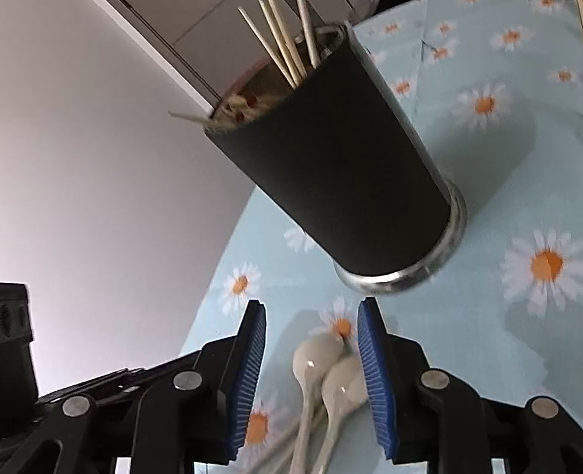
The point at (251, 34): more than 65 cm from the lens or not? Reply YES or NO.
YES
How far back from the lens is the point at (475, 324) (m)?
roughly 0.207 m
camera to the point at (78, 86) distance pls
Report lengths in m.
roughly 1.254 m
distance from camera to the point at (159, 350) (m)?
roughly 1.457 m
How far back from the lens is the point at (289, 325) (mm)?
roughly 313 mm
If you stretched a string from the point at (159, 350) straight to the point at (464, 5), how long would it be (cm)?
roughly 154.8 cm
